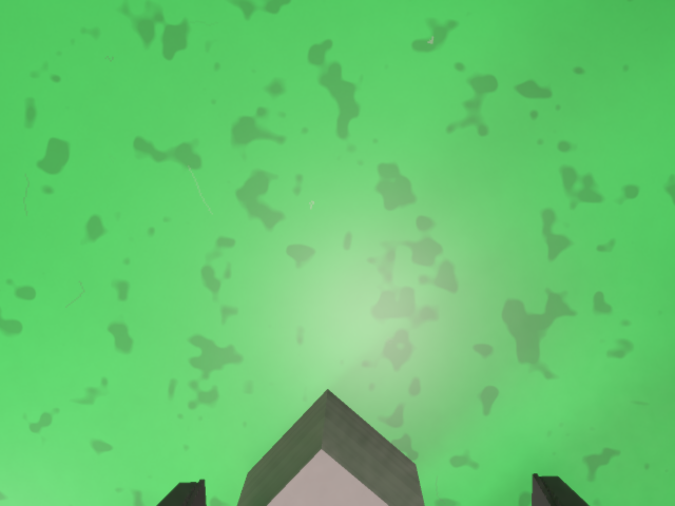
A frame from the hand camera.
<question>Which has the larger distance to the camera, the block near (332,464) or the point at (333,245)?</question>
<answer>The point at (333,245)</answer>
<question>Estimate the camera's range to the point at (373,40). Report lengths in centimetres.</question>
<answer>13.4 cm</answer>
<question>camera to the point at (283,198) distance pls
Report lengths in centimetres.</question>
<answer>14.0 cm</answer>
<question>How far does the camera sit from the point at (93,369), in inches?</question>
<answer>5.8 in</answer>
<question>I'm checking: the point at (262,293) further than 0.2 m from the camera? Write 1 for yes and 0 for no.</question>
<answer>0</answer>
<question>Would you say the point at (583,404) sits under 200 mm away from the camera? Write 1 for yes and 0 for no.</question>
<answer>1</answer>
